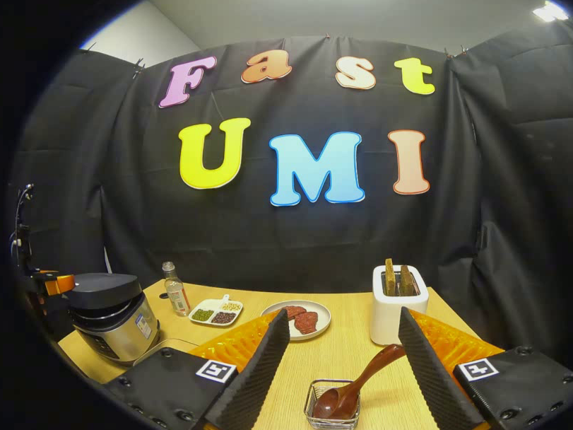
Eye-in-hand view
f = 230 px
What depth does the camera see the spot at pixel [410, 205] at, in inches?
33.4

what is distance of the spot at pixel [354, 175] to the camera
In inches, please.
34.2

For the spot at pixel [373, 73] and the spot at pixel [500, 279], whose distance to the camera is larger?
spot at pixel [373, 73]

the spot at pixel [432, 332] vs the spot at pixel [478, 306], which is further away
spot at pixel [478, 306]

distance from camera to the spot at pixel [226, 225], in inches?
36.6

